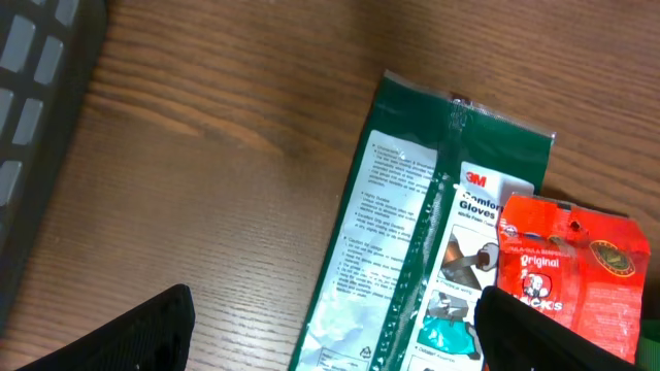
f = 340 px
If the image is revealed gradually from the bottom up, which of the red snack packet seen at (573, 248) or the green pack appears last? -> The green pack.
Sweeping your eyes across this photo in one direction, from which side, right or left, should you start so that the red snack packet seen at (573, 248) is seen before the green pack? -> Right.
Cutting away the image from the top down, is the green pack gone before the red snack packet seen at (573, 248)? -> Yes.
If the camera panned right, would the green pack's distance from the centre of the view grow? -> No.
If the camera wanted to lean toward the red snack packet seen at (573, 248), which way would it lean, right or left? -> Right.
